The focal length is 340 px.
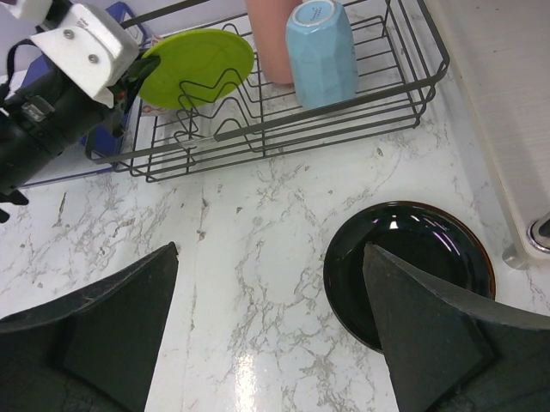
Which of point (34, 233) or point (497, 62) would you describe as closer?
point (497, 62)

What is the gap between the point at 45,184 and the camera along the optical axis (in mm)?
553

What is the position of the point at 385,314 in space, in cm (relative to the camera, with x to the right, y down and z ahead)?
(4.0, 3.9, 12.1)

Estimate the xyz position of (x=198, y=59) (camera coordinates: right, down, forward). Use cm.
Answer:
(-8.8, -17.3, 39.2)

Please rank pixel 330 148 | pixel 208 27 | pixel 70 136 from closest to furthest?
pixel 70 136
pixel 330 148
pixel 208 27

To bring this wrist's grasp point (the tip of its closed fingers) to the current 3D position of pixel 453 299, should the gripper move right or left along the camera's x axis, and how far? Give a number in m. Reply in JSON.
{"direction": "right", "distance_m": 0.048}

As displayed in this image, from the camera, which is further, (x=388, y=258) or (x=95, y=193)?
(x=95, y=193)

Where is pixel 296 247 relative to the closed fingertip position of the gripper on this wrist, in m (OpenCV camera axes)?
(0.029, 0.027, 0.243)

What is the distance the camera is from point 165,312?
133 millimetres

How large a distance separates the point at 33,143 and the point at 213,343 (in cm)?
26.0

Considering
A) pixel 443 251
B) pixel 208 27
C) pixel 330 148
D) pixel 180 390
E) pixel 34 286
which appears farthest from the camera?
pixel 208 27

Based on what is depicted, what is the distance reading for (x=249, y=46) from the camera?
1.276 feet

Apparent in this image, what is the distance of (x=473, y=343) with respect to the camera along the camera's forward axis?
6.8 cm

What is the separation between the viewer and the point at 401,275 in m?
0.105

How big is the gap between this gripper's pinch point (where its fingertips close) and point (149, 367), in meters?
0.064

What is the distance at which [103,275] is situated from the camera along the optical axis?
0.446 m

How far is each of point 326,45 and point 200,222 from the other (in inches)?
10.23

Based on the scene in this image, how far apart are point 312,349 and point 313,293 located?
56 mm

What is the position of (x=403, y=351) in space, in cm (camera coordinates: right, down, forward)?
(4.1, 4.5, 10.4)

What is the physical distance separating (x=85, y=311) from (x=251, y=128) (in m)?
0.292

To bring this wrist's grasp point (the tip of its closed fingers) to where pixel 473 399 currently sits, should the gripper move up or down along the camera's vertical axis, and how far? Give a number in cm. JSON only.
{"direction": "down", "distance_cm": 2.0}

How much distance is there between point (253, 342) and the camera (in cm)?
35.9

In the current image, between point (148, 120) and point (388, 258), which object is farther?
point (148, 120)

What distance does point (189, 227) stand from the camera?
1.452 feet

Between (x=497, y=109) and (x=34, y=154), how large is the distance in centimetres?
42.6

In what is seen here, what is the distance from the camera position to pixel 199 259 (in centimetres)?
41.9

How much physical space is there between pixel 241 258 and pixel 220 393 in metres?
0.145
